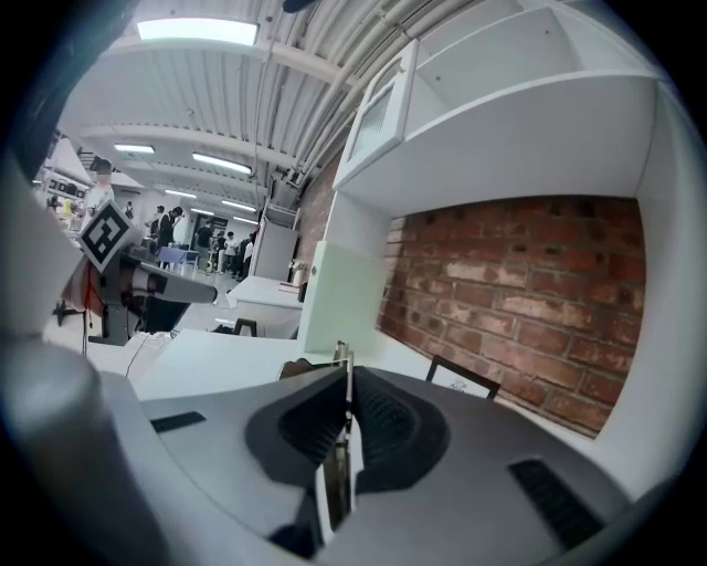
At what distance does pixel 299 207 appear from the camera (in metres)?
3.233

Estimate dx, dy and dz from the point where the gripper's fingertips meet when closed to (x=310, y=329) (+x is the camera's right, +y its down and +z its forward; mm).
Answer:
(-118, 81, 341)

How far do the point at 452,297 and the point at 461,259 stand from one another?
11.5cm

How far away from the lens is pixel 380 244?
24.07 inches

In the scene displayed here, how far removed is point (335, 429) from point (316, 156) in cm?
269.2

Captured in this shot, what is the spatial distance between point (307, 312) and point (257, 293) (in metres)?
0.836

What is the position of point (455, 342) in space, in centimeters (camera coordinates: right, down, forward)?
(27.6, 16.4, 40.2)

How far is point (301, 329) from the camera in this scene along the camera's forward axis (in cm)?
47.9

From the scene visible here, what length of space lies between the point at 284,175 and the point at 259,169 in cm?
65.8

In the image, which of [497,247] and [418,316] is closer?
[497,247]

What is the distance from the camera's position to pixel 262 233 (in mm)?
2139

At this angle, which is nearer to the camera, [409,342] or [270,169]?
[409,342]

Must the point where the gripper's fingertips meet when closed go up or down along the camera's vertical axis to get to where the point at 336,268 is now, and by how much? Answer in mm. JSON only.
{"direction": "up", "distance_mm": 93}

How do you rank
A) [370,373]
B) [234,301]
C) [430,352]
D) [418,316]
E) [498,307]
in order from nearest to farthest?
[370,373], [498,307], [430,352], [418,316], [234,301]

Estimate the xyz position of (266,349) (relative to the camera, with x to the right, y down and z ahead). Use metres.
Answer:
(-0.243, 0.185, 0.406)

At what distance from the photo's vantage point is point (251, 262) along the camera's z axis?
2241 millimetres

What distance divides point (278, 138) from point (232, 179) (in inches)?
84.67

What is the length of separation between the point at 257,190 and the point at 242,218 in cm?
94.5

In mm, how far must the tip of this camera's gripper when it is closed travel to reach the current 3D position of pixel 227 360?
367

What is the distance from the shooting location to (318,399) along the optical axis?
7.2cm

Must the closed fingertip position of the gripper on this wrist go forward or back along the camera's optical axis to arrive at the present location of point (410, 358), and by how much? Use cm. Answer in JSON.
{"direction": "forward", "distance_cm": 32.3}

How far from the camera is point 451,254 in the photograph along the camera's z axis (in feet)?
1.511

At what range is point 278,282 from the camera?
181.4 centimetres

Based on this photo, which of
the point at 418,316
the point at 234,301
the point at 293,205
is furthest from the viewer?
the point at 293,205

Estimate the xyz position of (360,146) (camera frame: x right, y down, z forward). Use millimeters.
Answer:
(15, -388, 395)

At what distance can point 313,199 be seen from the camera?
2.300 metres

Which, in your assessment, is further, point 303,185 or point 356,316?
point 303,185
